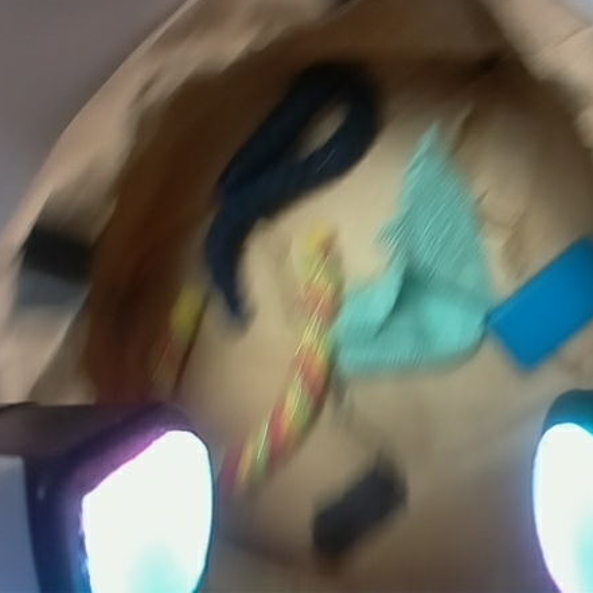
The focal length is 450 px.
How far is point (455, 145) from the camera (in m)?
0.209
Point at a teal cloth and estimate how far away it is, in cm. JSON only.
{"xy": [421, 284], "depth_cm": 19.8}
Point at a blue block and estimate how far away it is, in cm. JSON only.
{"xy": [558, 303], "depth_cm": 19.6}
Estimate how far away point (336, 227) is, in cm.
20.9
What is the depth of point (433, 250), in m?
0.198
